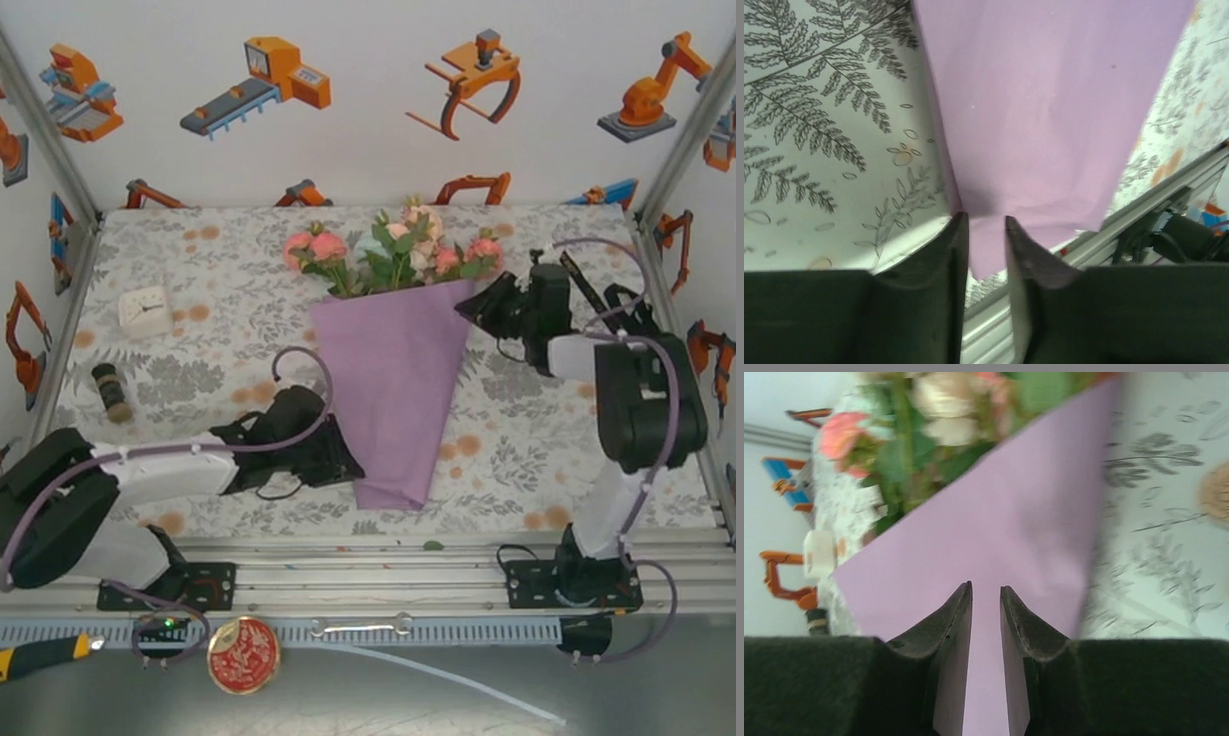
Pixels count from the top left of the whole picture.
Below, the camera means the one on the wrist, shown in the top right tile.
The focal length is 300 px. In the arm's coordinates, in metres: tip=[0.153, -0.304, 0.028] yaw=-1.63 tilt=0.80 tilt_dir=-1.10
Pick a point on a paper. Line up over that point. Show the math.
Paper: at (1047, 99)
Going straight down, the gripper lands at: (967, 207)
Gap right in the picture ≈ 0.057 m
Gap up in the picture ≈ 0.049 m
Picture right, in the arm's axes = (cos(yaw), sin(yaw)) = (cos(-1.63), sin(-1.63)) = (-0.059, -0.998)
Picture up, in the arm's axes = (-sin(yaw), cos(yaw)) = (0.998, -0.059)
Move = gap right * picture right + gap up * picture up = 0.057 * (-0.059, -0.998) + 0.049 * (0.998, -0.059) = (0.046, -0.060) m
New position = tip + move = (0.153, -0.304) + (0.046, -0.060) = (0.199, -0.364) m
Length of the move = sqrt(0.046^2 + (-0.060)^2) = 0.076 m
Lined up before moving (within 0.02 m)? 0.076 >= 0.02, so no
